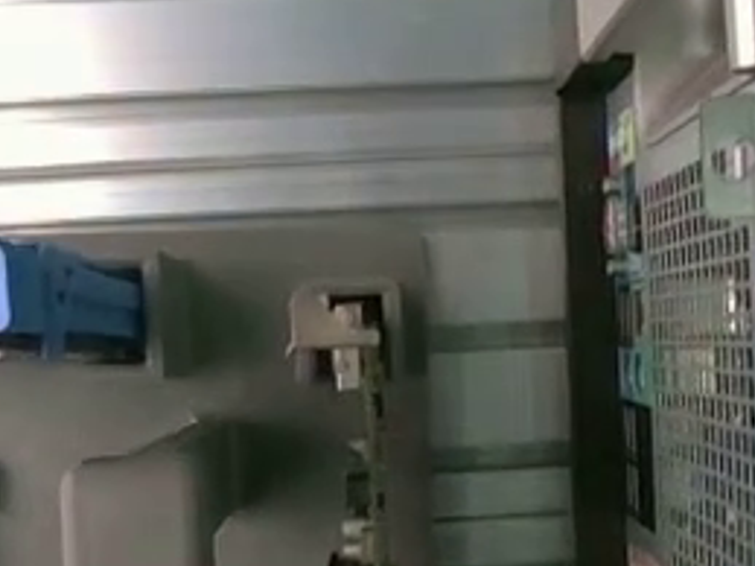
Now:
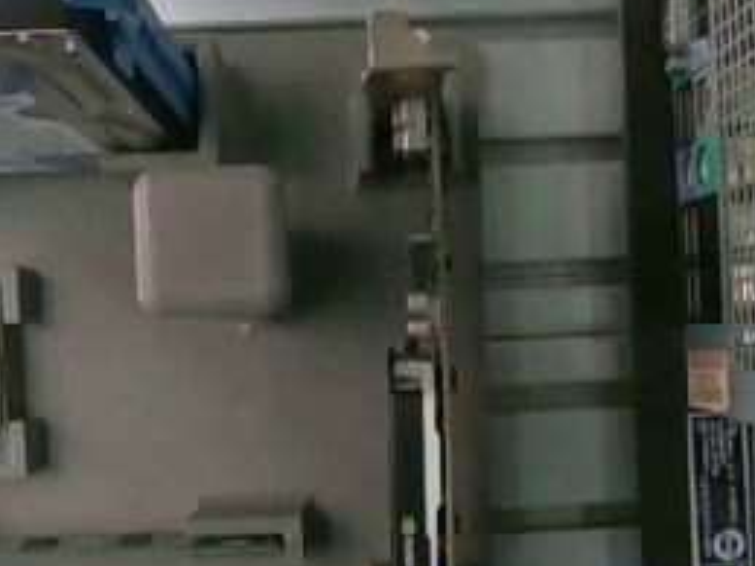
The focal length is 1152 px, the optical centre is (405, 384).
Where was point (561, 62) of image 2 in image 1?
[507, 249]
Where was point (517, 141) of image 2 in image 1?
[466, 326]
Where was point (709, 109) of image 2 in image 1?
[644, 325]
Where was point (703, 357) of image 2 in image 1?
[641, 556]
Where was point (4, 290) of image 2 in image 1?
out of view
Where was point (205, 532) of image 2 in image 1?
out of view
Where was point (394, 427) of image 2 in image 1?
out of view
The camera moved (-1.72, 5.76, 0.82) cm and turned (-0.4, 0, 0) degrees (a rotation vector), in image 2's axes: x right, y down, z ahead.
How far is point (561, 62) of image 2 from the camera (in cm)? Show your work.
Match in image 1: (507, 249)
Lens distortion: small
With the camera's turn undone = (507, 249) rotated by (0.4, 0, 0) degrees = (507, 241)
Shift in y = 241 − 62 = 179 px
Pixels from centre = 241 − 384 = -143 px
Depth = (focal length × move down − pixels from centre × move ahead) ÷ shift = (1152 × 5.76 − (-143) × 0.82) ÷ 179 = (6635.52 − (-117.26)) ÷ 179 = 6752.78 ÷ 179 = 37.7 cm
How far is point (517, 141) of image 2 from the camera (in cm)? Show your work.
Match in image 1: (466, 326)
Lens distortion: small
With the camera's turn undone = (466, 326) rotated by (0.4, 0, 0) degrees = (466, 318)
Shift in y = 318 − 141 = 177 px
Pixels from centre = 318 − 384 = -66 px
Depth = (focal length × move down − pixels from centre × move ahead) ÷ shift = (1152 × 5.76 − (-66) × 0.82) ÷ 177 = (6635.52 − (-54.12)) ÷ 177 = 6689.64 ÷ 177 = 37.8 cm
